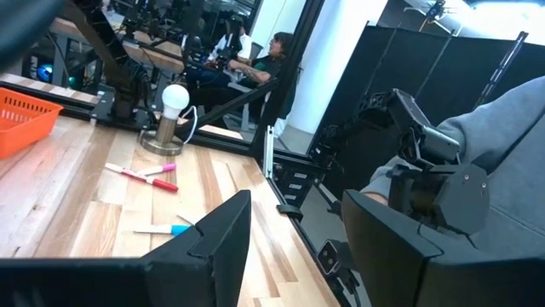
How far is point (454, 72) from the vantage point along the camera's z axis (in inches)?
75.18

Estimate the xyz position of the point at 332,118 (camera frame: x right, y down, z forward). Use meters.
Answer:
(0.643, -0.410, 3.049)

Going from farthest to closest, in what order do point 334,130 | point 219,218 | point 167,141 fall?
1. point 334,130
2. point 167,141
3. point 219,218

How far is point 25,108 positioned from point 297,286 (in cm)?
58.6

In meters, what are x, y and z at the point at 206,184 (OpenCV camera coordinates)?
(-0.143, 0.060, 0.584)

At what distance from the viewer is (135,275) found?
1.40 inches

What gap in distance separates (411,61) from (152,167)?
7.615ft

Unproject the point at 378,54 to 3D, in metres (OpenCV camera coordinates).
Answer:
(0.977, -0.956, 2.575)

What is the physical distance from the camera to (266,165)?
744mm

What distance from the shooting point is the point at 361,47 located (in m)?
2.812

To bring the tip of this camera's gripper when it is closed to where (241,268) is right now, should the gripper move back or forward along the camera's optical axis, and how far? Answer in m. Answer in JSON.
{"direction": "back", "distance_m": 0.022}

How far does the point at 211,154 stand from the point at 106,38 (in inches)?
13.50

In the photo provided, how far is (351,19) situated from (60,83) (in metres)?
3.178

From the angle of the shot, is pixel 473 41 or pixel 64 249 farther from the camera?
pixel 473 41

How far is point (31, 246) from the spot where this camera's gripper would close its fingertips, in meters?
0.365

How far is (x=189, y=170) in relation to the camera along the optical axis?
609 millimetres

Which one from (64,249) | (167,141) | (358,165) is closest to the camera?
(64,249)

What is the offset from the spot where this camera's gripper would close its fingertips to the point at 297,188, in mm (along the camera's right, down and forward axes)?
(66, 85, 795)

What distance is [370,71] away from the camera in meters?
2.613

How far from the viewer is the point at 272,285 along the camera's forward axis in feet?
1.324

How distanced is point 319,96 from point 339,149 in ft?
9.885

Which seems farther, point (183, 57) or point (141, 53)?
point (183, 57)

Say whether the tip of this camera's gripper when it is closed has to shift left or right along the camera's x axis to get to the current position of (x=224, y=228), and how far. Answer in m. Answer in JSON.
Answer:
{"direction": "left", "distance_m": 0.023}

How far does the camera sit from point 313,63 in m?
3.759

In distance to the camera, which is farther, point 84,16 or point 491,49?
point 491,49

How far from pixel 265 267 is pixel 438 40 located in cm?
234.3

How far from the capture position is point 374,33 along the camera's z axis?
2696 mm
